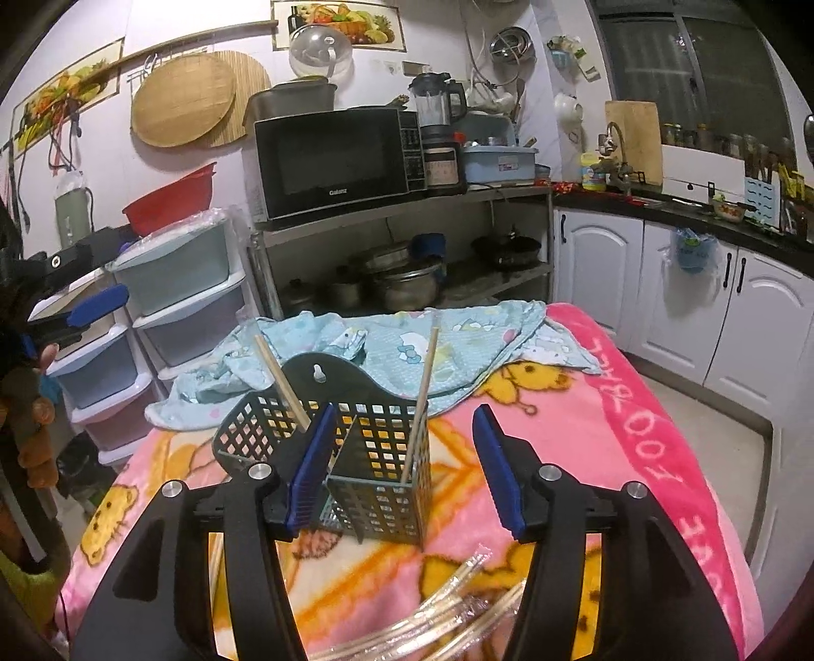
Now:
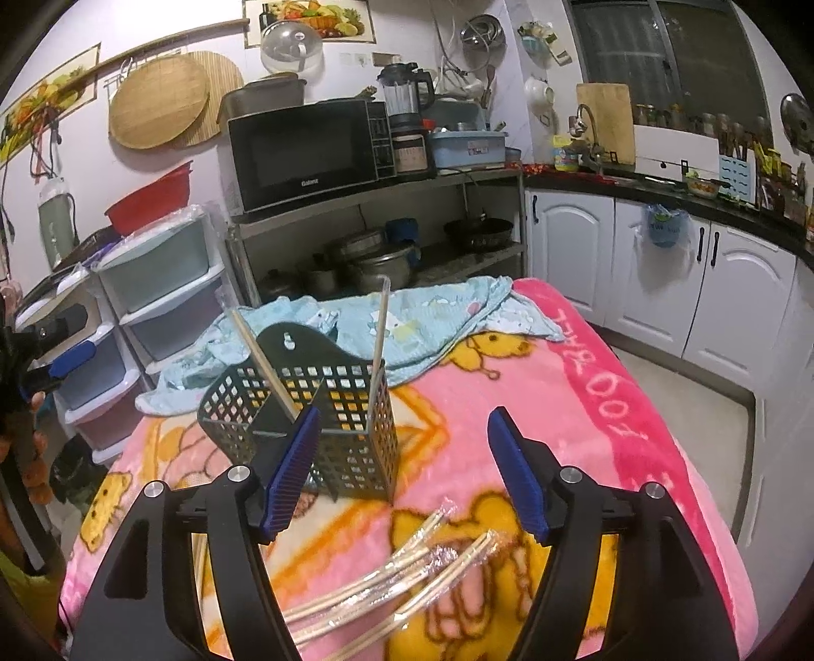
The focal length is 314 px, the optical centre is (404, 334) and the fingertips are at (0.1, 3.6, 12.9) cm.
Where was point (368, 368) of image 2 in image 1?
[408, 410]
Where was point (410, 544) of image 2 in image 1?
[441, 593]
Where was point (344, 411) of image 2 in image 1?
[375, 449]
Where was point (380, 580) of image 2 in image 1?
[408, 629]
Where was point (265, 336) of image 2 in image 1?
[292, 366]
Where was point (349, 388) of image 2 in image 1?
[384, 427]
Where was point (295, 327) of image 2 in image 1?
[326, 357]
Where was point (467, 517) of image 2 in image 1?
[502, 565]
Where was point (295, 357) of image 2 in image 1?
[325, 390]
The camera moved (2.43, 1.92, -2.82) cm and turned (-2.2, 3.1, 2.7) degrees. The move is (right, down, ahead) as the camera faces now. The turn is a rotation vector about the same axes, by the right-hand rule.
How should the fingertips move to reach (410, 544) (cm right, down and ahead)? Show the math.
In image 1: (441, 593)
Lens distortion: too large to triangulate
Depth ≈ 22.3 cm
Right of the camera ≈ 0.5 cm
Down from the camera ≈ 18.0 cm
Offset = (right, down, depth) − fingertips = (0.5, 18.0, 22.3) − (0.1, 3.6, 12.9) = (0.4, 14.4, 9.4) cm
Would closing now pinch that exact spot? no
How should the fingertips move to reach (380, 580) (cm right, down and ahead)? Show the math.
In image 1: (408, 629)
Lens distortion: too large to triangulate
Depth ≈ 19.5 cm
Right of the camera ≈ -1.9 cm
Down from the camera ≈ 20.0 cm
Offset = (right, down, depth) − fingertips = (-1.9, 20.0, 19.5) − (0.1, 3.6, 12.9) = (-2.0, 16.4, 6.6) cm
Would closing now pinch that exact spot? no
